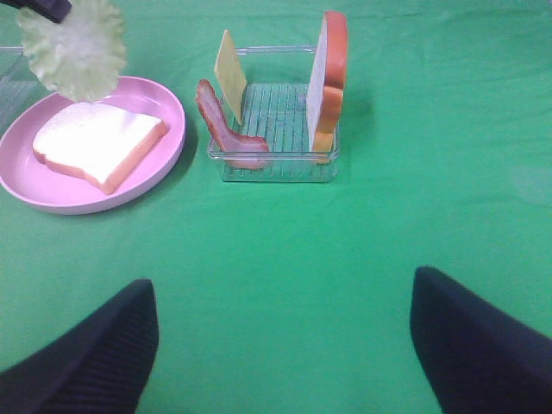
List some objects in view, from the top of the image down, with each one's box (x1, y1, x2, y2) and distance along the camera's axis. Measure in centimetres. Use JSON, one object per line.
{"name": "bread slice", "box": [306, 11, 348, 152], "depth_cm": 39.9}
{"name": "wire dish rack", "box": [208, 46, 339, 183], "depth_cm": 53.5}
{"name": "pink plate", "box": [0, 76, 185, 215], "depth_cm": 47.3}
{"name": "bread slice", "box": [33, 102, 167, 194], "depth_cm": 47.9}

